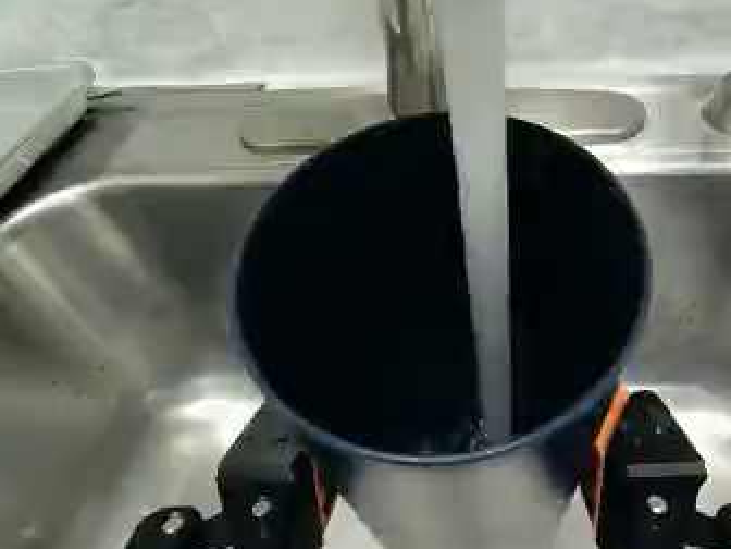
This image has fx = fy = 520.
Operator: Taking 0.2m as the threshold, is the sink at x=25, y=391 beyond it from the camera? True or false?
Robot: true
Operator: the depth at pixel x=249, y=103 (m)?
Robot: The camera is 0.404m from pixel x=249, y=103.
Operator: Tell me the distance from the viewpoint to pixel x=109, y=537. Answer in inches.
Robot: Somewhere near 16.1in.
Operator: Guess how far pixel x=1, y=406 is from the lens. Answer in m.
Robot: The depth is 0.345m.
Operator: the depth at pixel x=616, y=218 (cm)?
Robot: The camera is 10.2cm from pixel x=616, y=218.
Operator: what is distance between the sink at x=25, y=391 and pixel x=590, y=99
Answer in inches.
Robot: About 15.8in apart.
